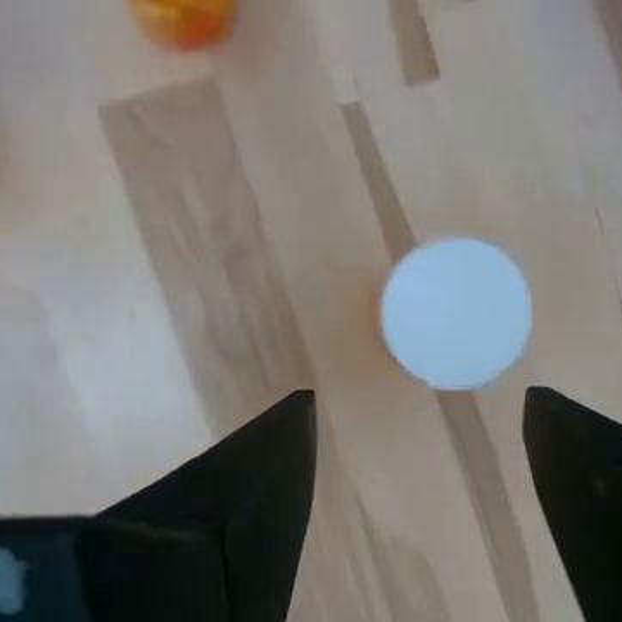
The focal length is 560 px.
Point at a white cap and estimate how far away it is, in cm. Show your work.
Location: (456, 311)
Edge pixels: (456, 237), (456, 389)
Size in pixels = 389 - 237 = 152 px
Actual size ≈ 4.5 cm
Depth = focal length · actual size / size in pixels = 560 · 4.5 / 152 = 16.6 cm
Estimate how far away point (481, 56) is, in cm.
23.2
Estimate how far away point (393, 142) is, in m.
0.23
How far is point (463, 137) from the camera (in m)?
0.23
